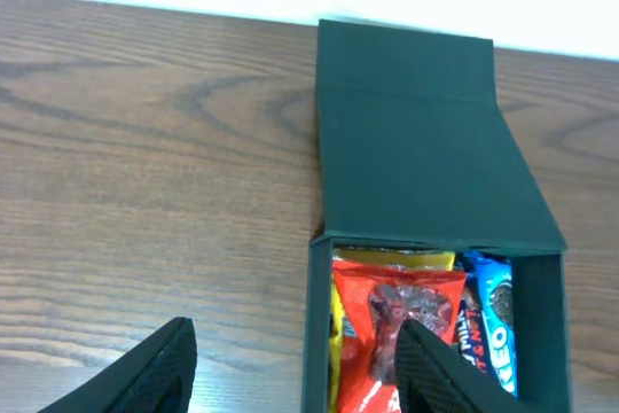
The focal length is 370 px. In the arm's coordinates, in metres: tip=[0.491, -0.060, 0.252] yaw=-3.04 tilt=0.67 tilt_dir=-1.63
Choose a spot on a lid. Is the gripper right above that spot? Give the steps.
Lid: pixel (429, 181)
Spot straight below the gripper: (257, 298)
Offset right in the image ≈ 0.144 m
Offset up in the image ≈ 0.101 m
Image right, in the arm's axes = (cos(yaw), sin(yaw)) = (cos(-3.04), sin(-3.04)) = (-0.995, -0.101)
Image up, in the arm's axes = (-sin(yaw), cos(yaw)) = (0.101, -0.995)
Move = offset right · image right + offset up · image up = 0.144 · (-0.995, -0.101) + 0.101 · (0.101, -0.995) = (-0.133, -0.115) m
Target = tip + move = (0.491, -0.060) + (-0.133, -0.115) = (0.358, -0.175) m
Distance to move = √((-0.133)² + (-0.115)²) = 0.176 m
Lined up (within 0.02 m)? 0.176 ≥ 0.02, so no
